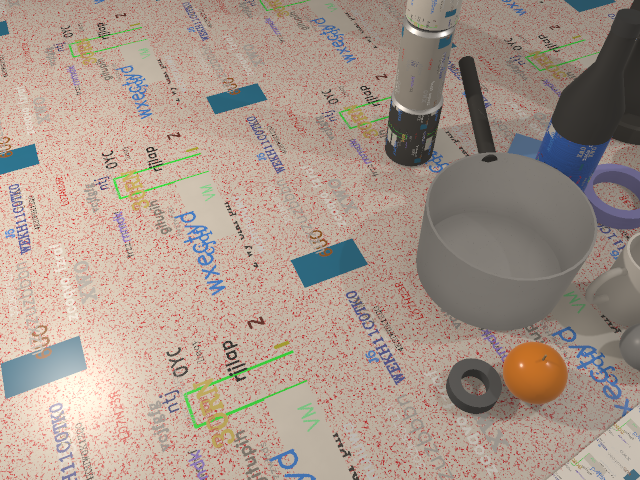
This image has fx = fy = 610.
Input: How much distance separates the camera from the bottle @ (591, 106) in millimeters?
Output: roughly 706 mm
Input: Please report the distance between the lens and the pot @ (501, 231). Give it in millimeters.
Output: roughly 844 mm
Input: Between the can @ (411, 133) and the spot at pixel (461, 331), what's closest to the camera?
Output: the spot at pixel (461, 331)
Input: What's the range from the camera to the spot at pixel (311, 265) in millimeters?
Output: roughly 812 mm
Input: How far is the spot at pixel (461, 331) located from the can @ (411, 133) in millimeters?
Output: roughly 294 mm
